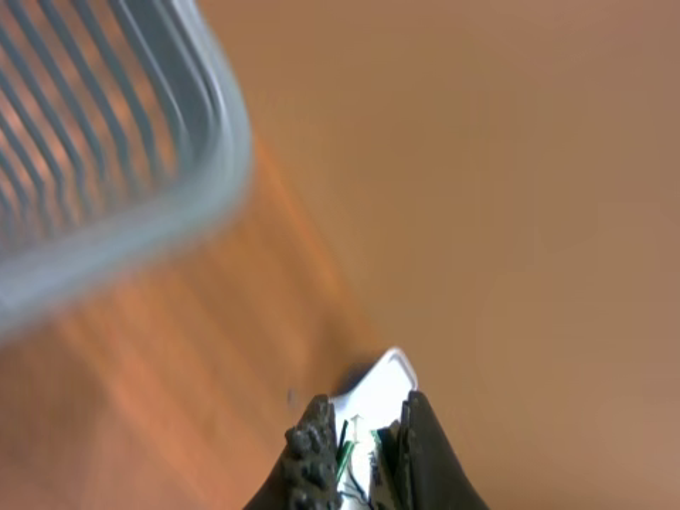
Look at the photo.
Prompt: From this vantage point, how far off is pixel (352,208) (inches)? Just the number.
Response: 26.9

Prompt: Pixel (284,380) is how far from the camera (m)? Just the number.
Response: 0.607

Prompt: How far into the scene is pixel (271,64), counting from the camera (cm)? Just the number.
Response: 63.2

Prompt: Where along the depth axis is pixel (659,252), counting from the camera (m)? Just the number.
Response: 0.512

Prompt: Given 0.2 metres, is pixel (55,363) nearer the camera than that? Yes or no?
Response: No

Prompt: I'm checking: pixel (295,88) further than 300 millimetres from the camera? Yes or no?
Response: Yes

